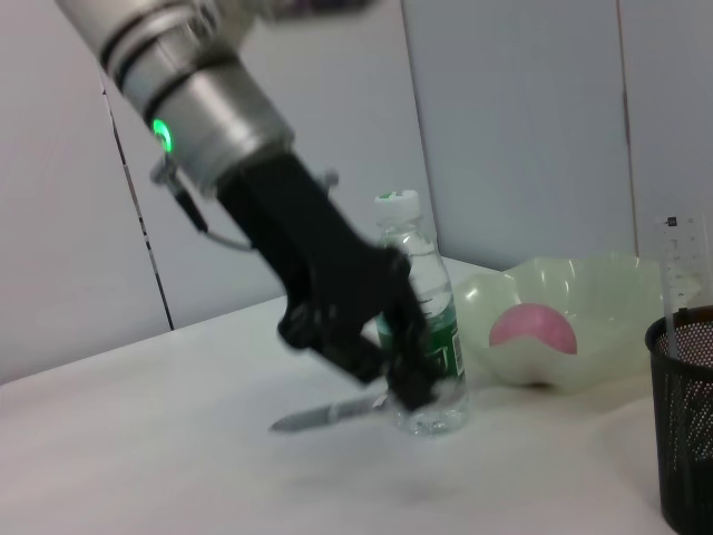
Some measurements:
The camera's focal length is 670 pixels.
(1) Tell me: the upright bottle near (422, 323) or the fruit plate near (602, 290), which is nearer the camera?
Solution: The closer one is the upright bottle.
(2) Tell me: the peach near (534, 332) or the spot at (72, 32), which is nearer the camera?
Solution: The closer one is the peach near (534, 332).
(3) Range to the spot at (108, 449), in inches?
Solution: It's about 22.6 inches away.
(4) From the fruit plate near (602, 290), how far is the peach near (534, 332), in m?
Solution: My estimate is 0.147 meters.
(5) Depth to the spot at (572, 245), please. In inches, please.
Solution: Depth: 29.2 inches.
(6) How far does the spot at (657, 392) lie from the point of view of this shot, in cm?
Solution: Maybe 34.4 centimeters.
